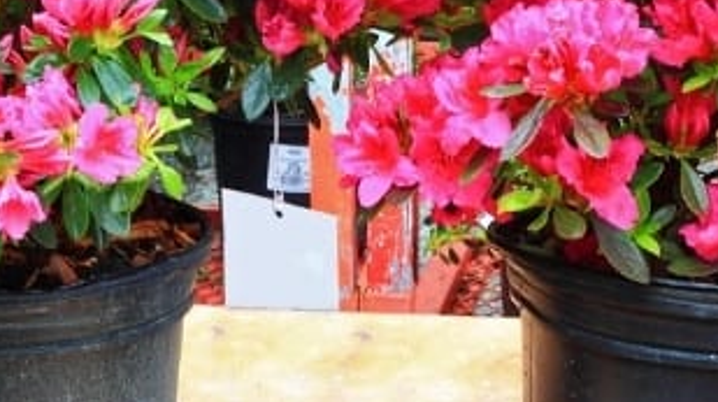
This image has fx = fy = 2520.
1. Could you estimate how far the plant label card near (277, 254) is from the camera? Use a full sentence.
The plant label card near (277, 254) has a depth from the camera of 141.1 cm.
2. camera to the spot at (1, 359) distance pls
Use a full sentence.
The spot at (1, 359) sits 111.8 cm from the camera.
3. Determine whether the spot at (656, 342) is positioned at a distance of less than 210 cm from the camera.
yes
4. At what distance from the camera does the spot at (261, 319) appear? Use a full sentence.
In camera coordinates, the spot at (261, 319) has a depth of 153.2 cm.
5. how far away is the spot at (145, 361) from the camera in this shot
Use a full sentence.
The estimated depth of the spot at (145, 361) from the camera is 116.0 cm.
